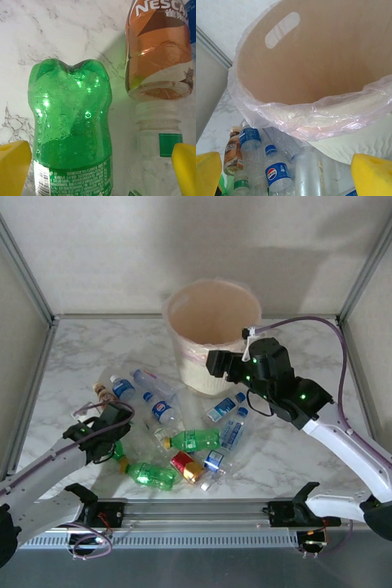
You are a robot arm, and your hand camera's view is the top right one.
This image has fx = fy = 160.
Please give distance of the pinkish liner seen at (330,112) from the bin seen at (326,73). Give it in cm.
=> About 30.4 cm
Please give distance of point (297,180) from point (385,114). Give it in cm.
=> About 31.9 cm
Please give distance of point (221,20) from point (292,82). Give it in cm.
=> About 46.8 cm
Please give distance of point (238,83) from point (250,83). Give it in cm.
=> About 4.0 cm
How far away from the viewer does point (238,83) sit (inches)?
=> About 7.9 in
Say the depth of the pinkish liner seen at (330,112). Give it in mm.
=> About 126 mm
